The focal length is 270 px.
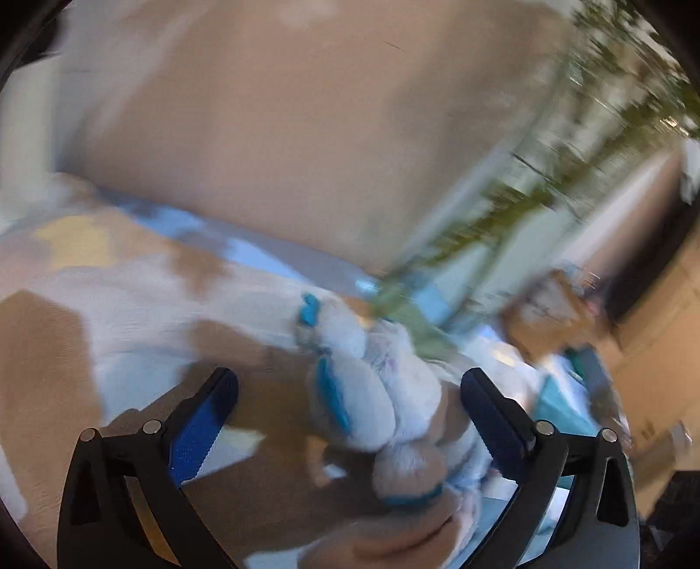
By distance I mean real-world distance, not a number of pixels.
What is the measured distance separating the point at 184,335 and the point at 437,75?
8.92 inches

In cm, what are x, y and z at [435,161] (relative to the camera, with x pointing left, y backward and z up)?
(-7.2, -19.3, 10.7)

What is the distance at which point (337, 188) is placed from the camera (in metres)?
0.205

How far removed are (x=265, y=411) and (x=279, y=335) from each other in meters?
0.046

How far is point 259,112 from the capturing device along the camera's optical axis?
14.8 centimetres

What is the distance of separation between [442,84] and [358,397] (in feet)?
0.674

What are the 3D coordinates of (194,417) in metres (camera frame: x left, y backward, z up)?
(0.048, -0.069, -0.039)

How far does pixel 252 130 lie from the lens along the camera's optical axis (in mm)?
157

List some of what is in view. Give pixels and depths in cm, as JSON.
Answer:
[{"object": "blue-and-white plush toy", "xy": [376, 394], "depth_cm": 8.5}]

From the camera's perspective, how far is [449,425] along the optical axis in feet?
0.309

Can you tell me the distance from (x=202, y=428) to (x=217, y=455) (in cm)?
2.2

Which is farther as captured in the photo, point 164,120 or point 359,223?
point 359,223

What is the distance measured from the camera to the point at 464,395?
10.3 cm

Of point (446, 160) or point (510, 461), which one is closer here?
point (510, 461)

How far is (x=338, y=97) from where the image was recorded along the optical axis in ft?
0.489

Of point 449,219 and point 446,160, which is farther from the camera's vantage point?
point 446,160

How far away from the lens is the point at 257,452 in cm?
9.3

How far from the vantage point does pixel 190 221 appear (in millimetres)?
163
